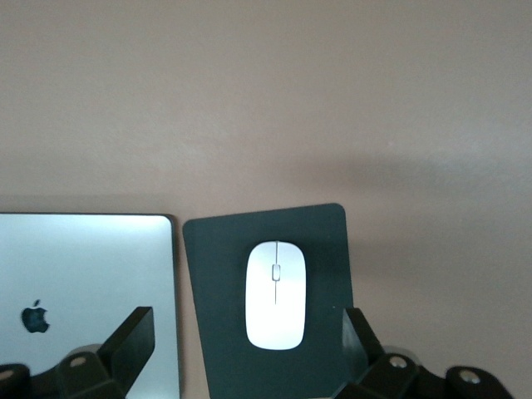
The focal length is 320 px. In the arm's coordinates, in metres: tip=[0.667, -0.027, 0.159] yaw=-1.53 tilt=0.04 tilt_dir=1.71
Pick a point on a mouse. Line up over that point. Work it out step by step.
Mouse: pixel (276, 273)
Where the gripper would land: (265, 253)
Error right in the image ~ 0.010 m
Error up in the image ~ -0.018 m
Image right, in the arm's axes = (cos(yaw), sin(yaw)) = (cos(-1.53), sin(-1.53)) = (0.041, -0.999)
Image up, in the arm's axes = (-sin(yaw), cos(yaw)) = (0.999, 0.041)
Move = error right * image right + error up * image up = 0.010 * (0.041, -0.999) + (-0.018) * (0.999, 0.041) = (-0.018, -0.011) m
New position = tip + move = (0.667, -0.027) + (-0.018, -0.011) = (0.649, -0.038) m
Length of the move = sqrt((-0.018)**2 + (-0.011)**2) = 0.021 m
Lined up to begin with (within 0.02 m)? 0.021 >= 0.02, so no
